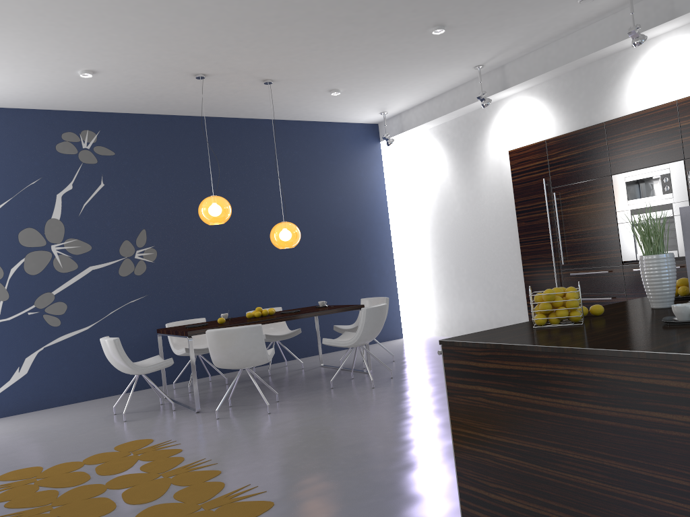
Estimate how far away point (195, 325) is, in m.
6.264
